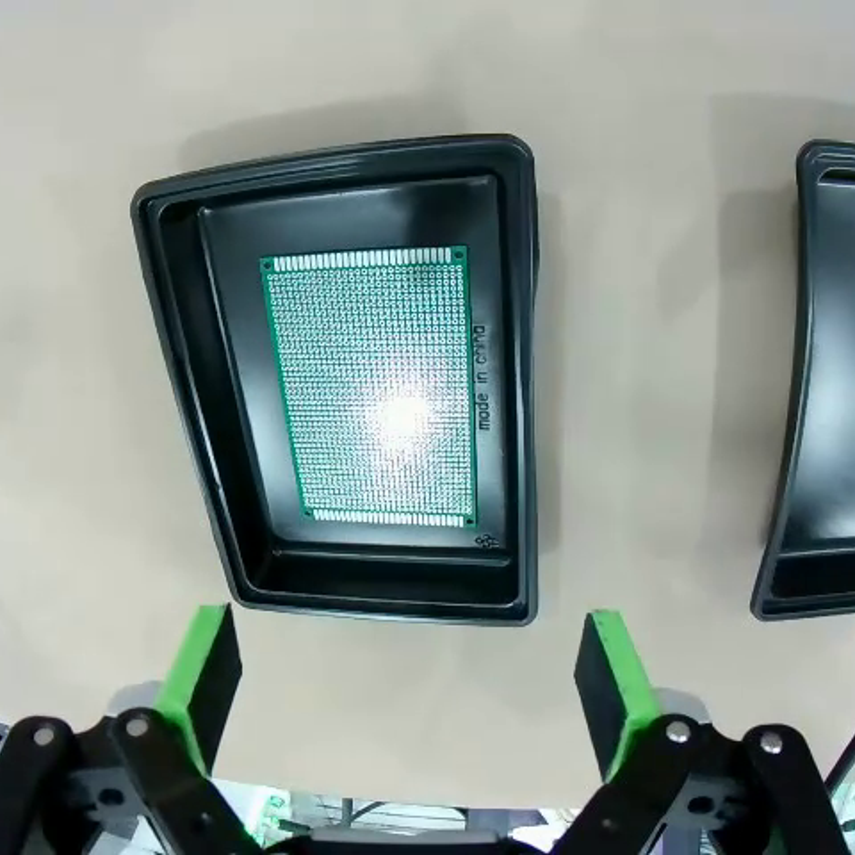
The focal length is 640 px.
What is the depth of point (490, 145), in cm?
17.3
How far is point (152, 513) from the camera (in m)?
0.309
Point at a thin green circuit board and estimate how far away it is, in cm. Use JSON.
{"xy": [369, 325], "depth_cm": 24.0}
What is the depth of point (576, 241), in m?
0.213
